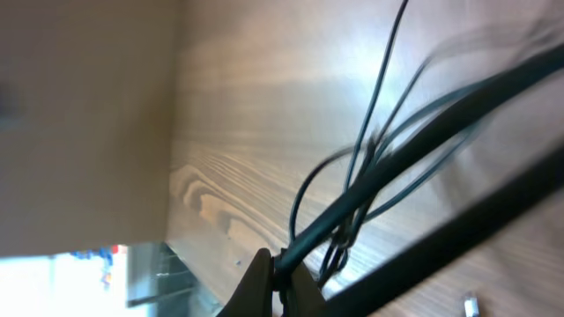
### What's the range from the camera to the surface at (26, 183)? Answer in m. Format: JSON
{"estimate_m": 0.603}

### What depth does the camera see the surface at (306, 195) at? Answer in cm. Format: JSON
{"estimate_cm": 37.1}

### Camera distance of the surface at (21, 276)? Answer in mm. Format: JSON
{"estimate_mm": 953}

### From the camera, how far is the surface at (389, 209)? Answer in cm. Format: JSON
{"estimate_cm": 28.1}

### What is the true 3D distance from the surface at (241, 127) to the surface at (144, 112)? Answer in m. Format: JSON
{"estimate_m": 0.359}

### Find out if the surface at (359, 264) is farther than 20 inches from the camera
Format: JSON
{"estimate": false}

